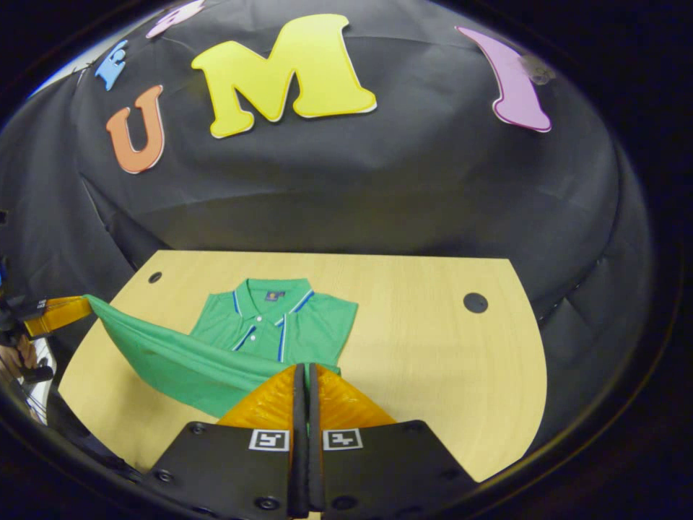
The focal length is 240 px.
- sensor-to-pale wood-grain tabletop at (432, 361) distance: 32.9 cm
- lens-to-point (214, 276) distance: 53.5 cm
- point (190, 327) camera distance: 39.7 cm
- point (369, 257) observed depth: 56.7 cm
